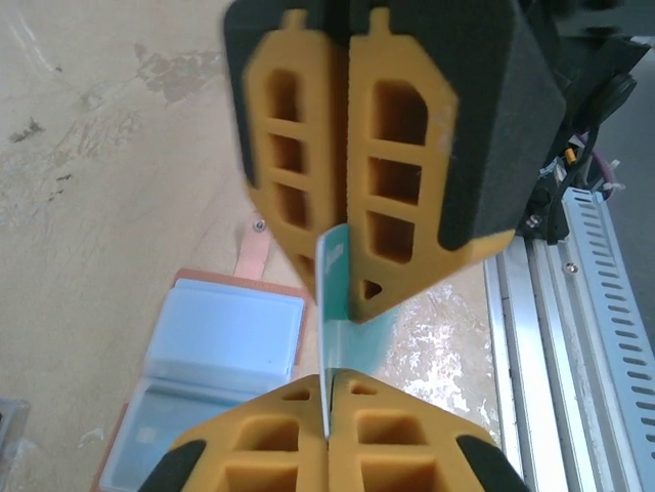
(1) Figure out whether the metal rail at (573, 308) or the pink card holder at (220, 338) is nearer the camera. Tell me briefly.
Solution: Should be the pink card holder.
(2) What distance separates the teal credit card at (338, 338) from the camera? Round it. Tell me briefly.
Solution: The camera is 9 cm from the teal credit card at (338, 338).
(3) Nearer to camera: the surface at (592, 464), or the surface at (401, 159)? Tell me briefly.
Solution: Looks like the surface at (401, 159).
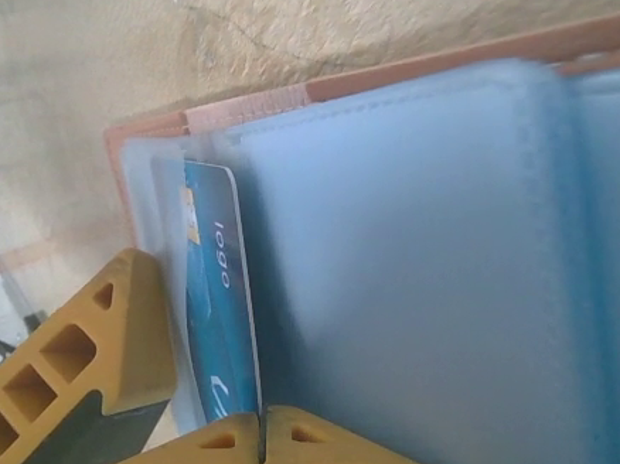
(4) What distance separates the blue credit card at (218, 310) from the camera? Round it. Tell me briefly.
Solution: The camera is 10 cm from the blue credit card at (218, 310).
